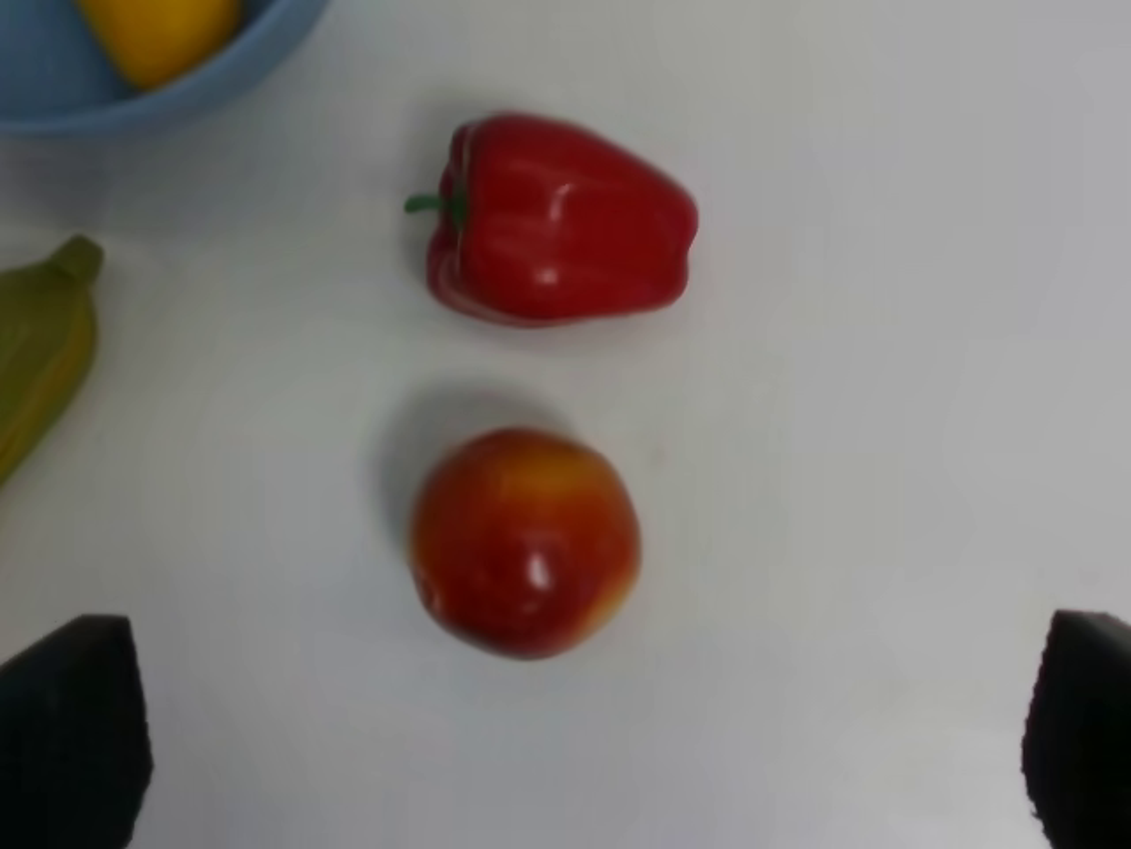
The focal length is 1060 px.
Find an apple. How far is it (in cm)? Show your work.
Location: (525, 542)
Opposite edges: (419, 492), (629, 590)
Apparent size = √((629 − 419)² + (590 − 492)²) = 232 px
Actual size ≈ 7.4 cm
Depth = focal length × actual size / apparent size = 1060 × 7.4 / 232 = 33.8 cm
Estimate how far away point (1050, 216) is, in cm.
39.3
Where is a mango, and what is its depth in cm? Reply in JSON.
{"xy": [156, 32], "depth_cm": 34.6}
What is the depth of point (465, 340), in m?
0.40
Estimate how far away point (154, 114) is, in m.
0.31
